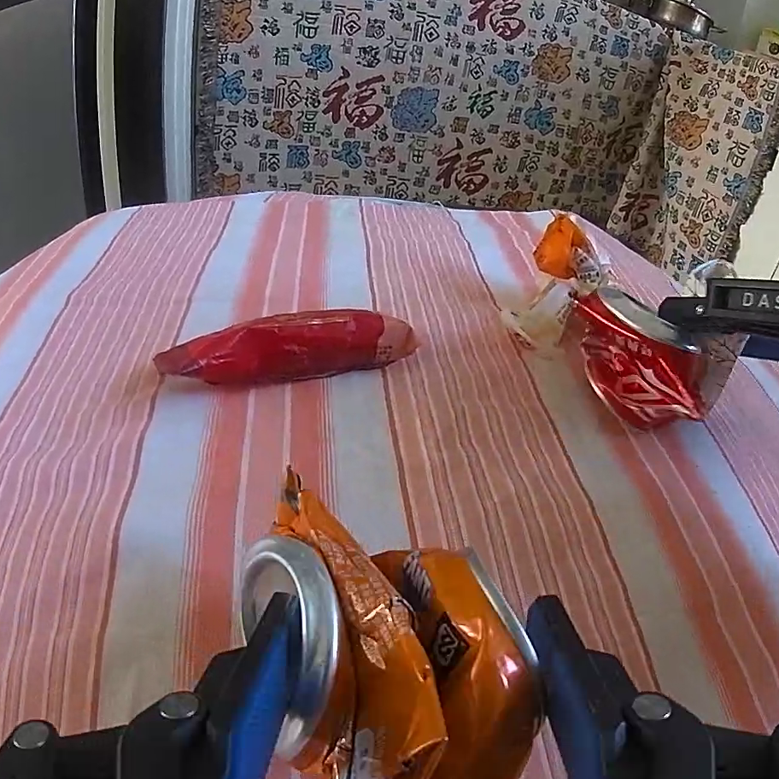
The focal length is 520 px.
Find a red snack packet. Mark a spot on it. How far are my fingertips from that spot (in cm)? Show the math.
Where the fingertips would meet: pixel (411, 596), depth: about 13.1 cm
Red snack packet: pixel (287, 348), depth: about 23.4 cm
Forward = object depth - fingertip depth = 23.4 - 13.1 = 10.3 cm
Right of the fingertips: about -5.8 cm
Down from the fingertips: about -8.6 cm
Distance = sqrt(forward^2 + right^2 + down^2) = sqrt(10.3^2 + (-5.8)^2 + (-8.6)^2) = 14.6 cm
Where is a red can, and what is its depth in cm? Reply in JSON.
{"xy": [637, 370], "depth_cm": 24.1}
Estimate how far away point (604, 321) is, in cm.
25.0
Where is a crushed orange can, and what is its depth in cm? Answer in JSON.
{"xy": [475, 694], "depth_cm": 9.1}
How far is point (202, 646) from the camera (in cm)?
15.7
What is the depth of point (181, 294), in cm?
30.2
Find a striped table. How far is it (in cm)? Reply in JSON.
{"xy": [82, 472], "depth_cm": 19.8}
